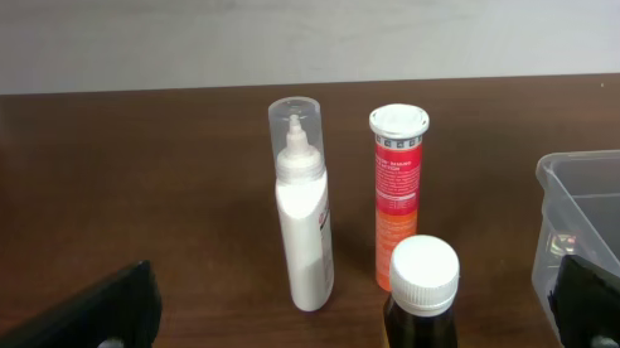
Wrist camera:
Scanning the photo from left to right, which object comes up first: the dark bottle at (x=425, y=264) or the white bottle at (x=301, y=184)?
the white bottle
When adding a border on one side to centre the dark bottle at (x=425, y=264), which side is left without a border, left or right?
left
